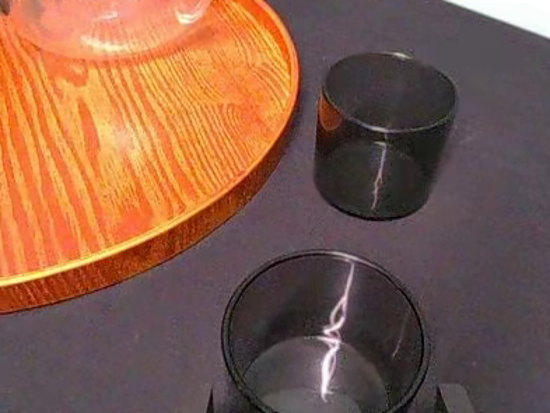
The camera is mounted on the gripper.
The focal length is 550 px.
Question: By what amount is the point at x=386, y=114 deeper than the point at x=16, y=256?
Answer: Approximately 1.8 inches.

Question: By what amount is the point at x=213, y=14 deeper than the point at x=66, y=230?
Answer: Approximately 5.6 inches.

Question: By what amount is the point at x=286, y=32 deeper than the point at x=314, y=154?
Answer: Approximately 2.3 inches.

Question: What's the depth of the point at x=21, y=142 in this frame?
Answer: Approximately 12.4 inches.

